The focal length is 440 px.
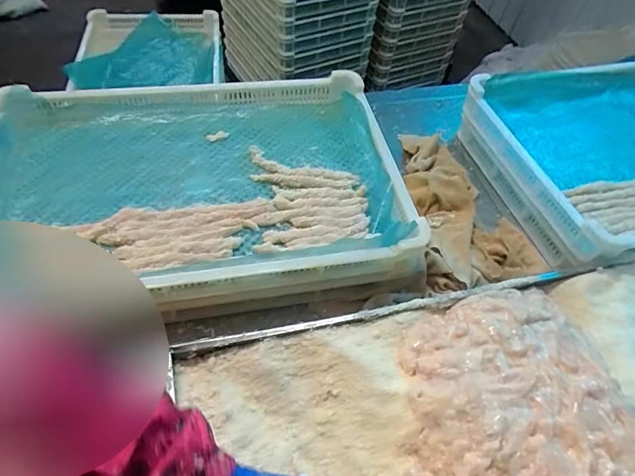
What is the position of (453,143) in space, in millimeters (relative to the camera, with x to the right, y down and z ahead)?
(271, -189, 882)

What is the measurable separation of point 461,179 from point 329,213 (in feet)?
0.877

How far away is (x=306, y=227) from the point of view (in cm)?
61.9

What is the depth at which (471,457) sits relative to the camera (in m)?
0.430

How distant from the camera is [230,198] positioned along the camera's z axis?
25.96 inches

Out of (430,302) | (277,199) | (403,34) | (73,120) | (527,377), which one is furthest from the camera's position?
(403,34)

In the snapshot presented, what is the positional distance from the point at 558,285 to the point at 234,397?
45.5 centimetres

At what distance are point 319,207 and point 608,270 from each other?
16.19 inches

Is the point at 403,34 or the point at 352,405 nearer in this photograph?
the point at 352,405

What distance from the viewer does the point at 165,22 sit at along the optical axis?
58.68 inches

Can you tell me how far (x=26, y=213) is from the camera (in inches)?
24.13

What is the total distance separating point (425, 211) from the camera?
0.740m

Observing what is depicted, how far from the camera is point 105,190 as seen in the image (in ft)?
2.110

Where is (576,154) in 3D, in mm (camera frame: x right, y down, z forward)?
(452, -146, 775)

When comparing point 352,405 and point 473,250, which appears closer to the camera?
point 352,405

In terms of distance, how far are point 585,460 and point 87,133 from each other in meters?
0.806

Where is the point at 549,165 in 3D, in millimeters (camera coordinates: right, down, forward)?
(396, -123, 758)

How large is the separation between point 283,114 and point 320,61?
0.988 metres

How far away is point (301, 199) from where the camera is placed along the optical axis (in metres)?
0.647

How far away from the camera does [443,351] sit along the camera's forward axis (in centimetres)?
51.1

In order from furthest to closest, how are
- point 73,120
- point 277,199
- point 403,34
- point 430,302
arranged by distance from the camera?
1. point 403,34
2. point 73,120
3. point 277,199
4. point 430,302

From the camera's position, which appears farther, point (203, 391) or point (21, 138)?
point (21, 138)

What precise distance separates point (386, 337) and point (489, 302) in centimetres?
13.8
